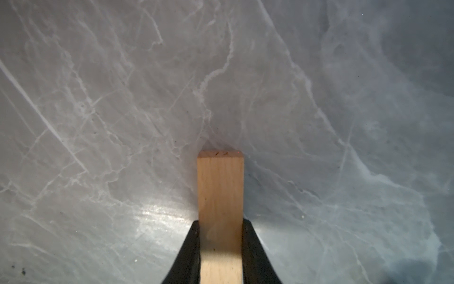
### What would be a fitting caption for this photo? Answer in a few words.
Wooden block on a grey marbled surface

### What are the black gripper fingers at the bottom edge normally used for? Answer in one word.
Grasping

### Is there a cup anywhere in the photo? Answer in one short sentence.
No, there is no cup in the photo.

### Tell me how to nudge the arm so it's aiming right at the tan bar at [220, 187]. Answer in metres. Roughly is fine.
The lateral and vertical move bringing the gripper in line with the tan bar at [220, 187] is 0.00 m right and 0.03 m up.

